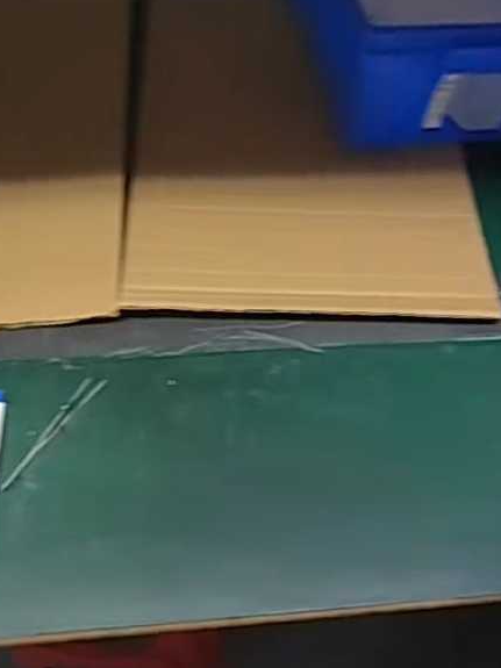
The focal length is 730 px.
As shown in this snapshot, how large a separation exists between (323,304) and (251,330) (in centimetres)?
8.0

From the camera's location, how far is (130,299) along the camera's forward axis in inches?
29.32

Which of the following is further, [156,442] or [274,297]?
[274,297]

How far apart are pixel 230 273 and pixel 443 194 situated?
0.280 meters

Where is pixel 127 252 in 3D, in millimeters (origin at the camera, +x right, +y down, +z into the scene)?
(-126, -79, 778)

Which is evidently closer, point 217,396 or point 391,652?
point 217,396

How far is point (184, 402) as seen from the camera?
2.210ft

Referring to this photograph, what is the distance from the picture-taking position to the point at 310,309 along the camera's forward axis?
2.419ft

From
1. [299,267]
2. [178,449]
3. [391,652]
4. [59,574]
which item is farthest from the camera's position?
[391,652]

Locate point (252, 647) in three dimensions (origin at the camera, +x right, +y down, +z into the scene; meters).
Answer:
(0.003, 0.514, 1.124)

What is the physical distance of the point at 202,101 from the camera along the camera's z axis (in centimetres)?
97.2

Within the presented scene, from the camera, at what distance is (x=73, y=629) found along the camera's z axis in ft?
1.855

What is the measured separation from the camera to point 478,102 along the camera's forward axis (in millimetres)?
878

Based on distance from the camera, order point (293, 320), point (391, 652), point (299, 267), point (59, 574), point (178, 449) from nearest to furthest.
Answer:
point (59, 574) < point (178, 449) < point (293, 320) < point (299, 267) < point (391, 652)

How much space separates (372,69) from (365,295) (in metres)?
0.263

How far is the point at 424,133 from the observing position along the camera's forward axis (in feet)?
2.963

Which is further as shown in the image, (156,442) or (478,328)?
(478,328)

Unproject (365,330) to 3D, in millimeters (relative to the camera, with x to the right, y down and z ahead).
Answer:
(116, -1, 740)

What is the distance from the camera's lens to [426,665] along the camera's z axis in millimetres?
1114

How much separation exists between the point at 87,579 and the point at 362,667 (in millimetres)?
685

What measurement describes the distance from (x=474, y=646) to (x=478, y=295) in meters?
0.683

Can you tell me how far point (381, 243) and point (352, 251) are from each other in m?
0.037

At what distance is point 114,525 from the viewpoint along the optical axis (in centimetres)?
61.6
